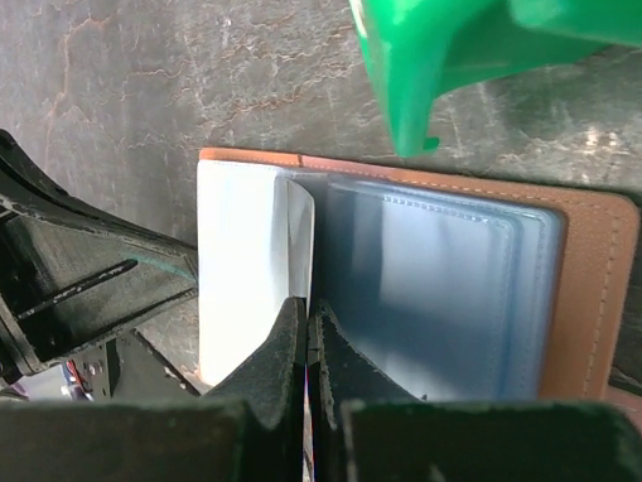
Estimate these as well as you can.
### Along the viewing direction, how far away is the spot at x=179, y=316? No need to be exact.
Approx. 10 in

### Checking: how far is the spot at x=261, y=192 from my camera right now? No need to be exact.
Approx. 7 in

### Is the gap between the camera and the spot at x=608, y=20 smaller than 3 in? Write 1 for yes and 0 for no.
1

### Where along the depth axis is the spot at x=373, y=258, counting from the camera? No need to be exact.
Approx. 6 in

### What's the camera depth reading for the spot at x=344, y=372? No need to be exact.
Approx. 4 in

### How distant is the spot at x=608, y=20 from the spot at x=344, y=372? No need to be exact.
Approx. 3 in

